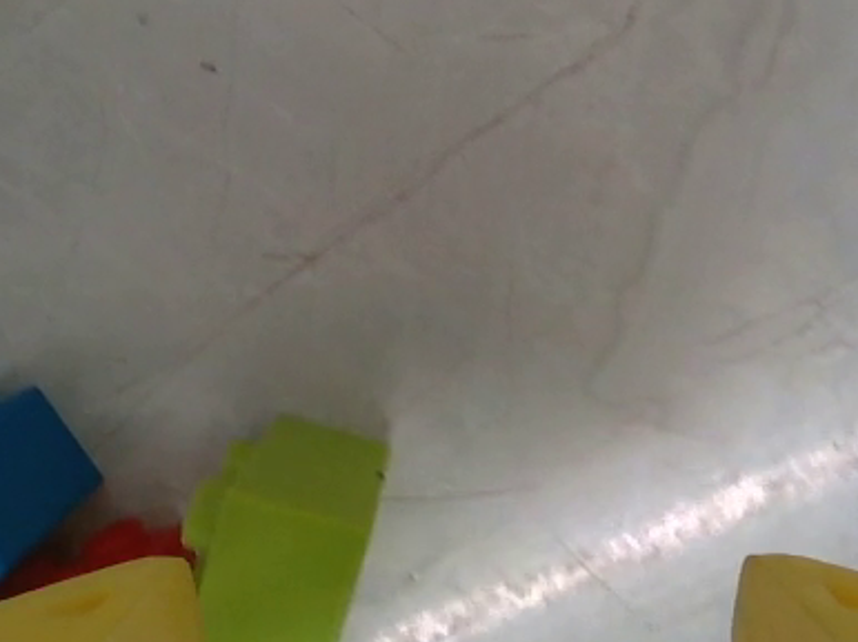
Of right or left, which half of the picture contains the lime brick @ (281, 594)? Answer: left
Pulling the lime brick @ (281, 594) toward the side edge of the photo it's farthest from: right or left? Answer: right
